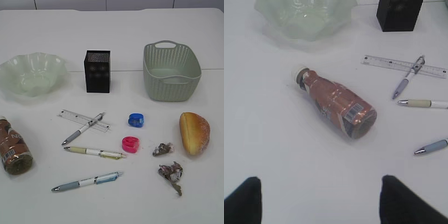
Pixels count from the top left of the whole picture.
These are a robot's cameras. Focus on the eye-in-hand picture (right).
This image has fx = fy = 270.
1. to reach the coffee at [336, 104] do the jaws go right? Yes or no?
yes
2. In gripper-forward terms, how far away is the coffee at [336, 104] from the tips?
291 millimeters
